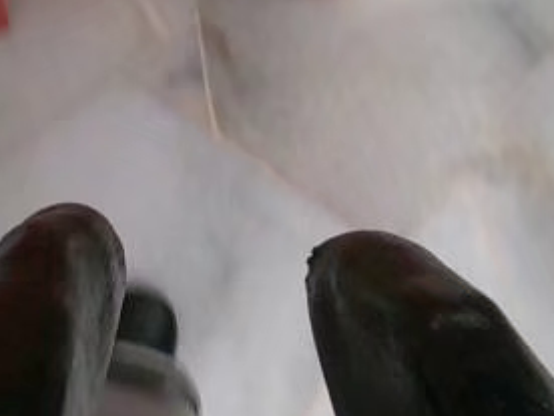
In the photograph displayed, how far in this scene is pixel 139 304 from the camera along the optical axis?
2.008ft

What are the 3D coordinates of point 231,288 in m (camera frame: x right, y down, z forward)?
(-0.038, 0.063, 0.636)

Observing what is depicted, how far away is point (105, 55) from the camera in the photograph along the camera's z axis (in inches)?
24.68

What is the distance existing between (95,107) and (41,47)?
0.064m

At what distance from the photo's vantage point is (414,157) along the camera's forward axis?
659mm

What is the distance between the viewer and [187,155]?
63.4 centimetres

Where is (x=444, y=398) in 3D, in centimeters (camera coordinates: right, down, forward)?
(1.3, 1.5, 6.7)

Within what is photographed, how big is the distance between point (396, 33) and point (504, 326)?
0.604 meters

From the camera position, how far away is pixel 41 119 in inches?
24.38

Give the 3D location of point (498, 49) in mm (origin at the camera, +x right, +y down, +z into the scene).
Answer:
(173, -126, 669)

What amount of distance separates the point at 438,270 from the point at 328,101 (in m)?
0.569

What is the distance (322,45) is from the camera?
649 mm

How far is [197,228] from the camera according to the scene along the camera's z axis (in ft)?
2.080

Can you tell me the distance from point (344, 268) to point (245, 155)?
551 millimetres

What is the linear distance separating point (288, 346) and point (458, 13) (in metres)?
0.297

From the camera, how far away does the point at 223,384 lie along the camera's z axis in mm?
633

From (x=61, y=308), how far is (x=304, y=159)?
57.8 centimetres

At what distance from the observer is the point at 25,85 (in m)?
0.618
